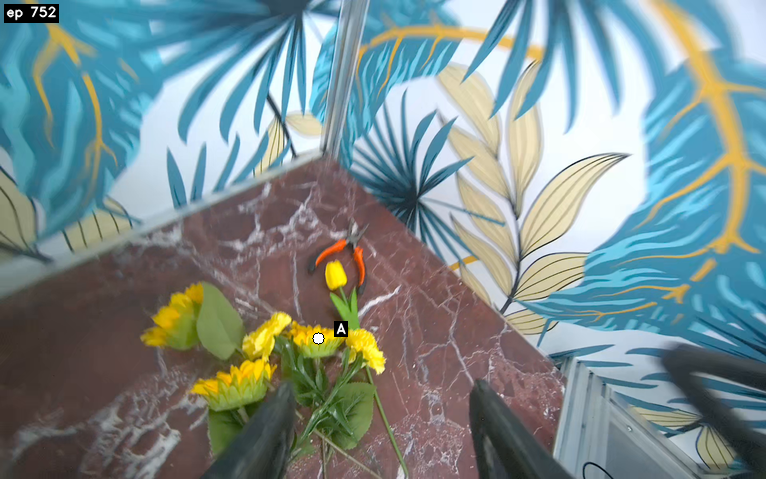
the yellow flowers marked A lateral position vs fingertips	Left: 88 millimeters.
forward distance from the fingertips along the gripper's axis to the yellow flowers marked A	211 millimeters.
